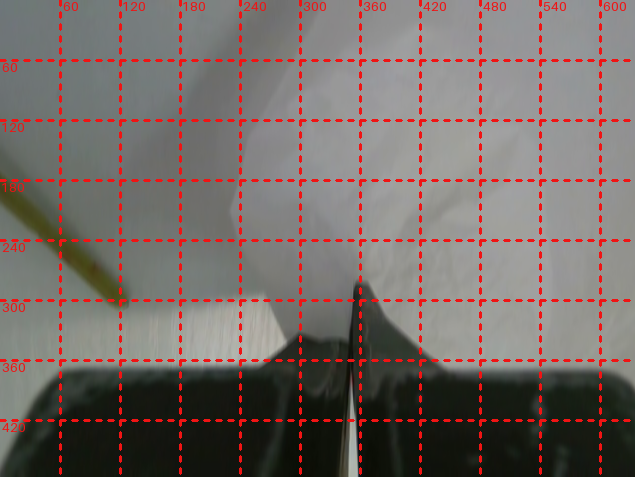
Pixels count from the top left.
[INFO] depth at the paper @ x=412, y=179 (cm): 15.5
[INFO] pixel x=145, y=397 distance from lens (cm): 3.4
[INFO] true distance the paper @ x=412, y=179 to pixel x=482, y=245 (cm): 4.8
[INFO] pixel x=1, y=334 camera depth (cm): 12.7
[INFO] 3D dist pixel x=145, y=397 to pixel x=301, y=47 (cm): 11.2
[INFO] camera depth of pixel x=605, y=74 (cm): 15.7
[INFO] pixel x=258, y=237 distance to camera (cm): 14.1
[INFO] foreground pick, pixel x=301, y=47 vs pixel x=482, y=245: pixel x=301, y=47
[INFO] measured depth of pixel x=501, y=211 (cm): 17.2
